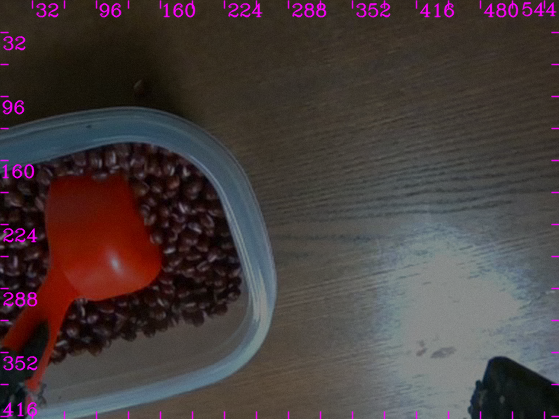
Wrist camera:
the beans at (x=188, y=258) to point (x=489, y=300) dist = 7in
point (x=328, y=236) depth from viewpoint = 10in
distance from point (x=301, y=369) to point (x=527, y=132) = 7in
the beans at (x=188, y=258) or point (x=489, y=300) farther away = point (x=489, y=300)
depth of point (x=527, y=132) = 9in
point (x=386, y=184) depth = 10in
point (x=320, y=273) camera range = 10in
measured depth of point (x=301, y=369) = 11in
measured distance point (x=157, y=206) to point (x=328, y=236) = 4in
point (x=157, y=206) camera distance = 8in
